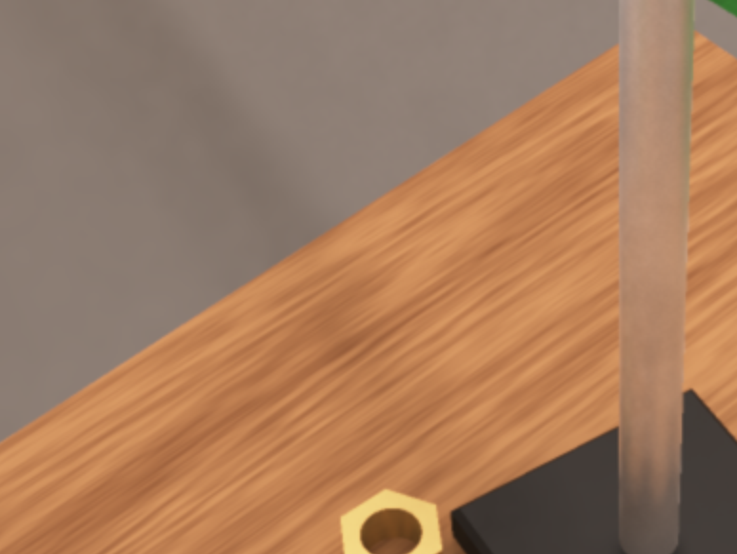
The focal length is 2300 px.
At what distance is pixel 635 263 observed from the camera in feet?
1.692

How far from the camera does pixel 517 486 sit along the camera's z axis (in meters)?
0.619

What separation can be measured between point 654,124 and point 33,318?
0.270m

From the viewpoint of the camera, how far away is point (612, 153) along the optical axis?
72.2cm

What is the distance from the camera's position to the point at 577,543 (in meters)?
0.605

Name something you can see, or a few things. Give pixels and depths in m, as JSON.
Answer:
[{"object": "nut", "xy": [389, 524], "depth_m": 0.625}]

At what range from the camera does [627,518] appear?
590 millimetres

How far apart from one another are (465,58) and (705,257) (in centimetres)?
11.8

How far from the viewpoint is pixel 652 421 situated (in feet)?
1.822

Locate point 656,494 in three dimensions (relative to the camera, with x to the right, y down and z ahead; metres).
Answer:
(0.072, 0.055, 0.577)

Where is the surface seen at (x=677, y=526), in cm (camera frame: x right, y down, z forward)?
(8.0, 6.5, 59.5)

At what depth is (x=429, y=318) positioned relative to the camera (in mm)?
682

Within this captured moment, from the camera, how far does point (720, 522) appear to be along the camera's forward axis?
0.606 m
